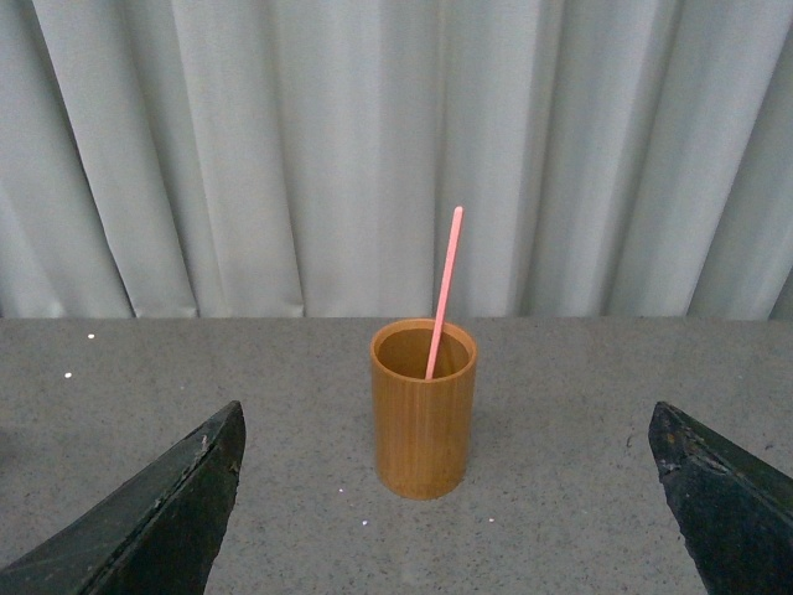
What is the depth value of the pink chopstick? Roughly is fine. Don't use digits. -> forty centimetres
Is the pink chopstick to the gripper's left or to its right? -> right
